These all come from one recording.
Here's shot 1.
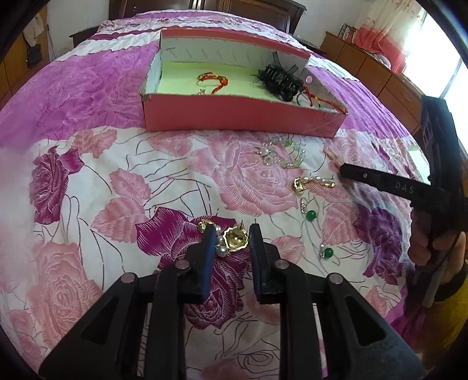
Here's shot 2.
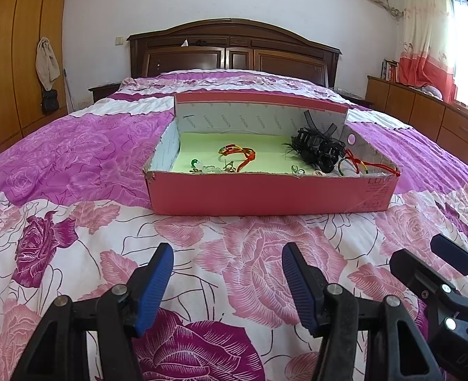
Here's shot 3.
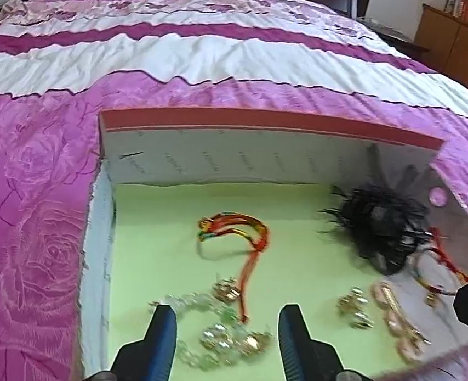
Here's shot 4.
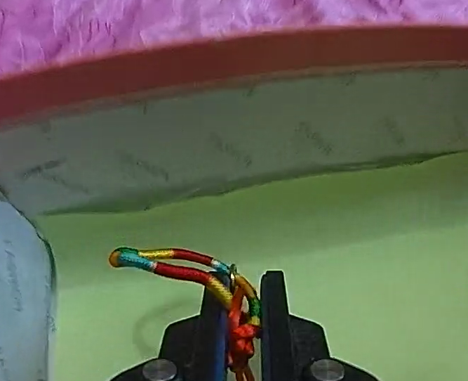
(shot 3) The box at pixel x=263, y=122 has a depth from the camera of 0.22 m.
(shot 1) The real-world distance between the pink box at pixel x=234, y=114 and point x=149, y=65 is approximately 0.13 m.
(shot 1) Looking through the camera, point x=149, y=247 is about 0.11 m away.
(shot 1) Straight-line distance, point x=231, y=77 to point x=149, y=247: 0.29 m.
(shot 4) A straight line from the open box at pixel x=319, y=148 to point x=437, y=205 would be 0.06 m long.
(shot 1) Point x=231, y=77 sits 0.27 m from the camera.
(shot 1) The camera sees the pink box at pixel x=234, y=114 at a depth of 0.18 m.
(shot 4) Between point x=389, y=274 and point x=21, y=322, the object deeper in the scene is point x=389, y=274.
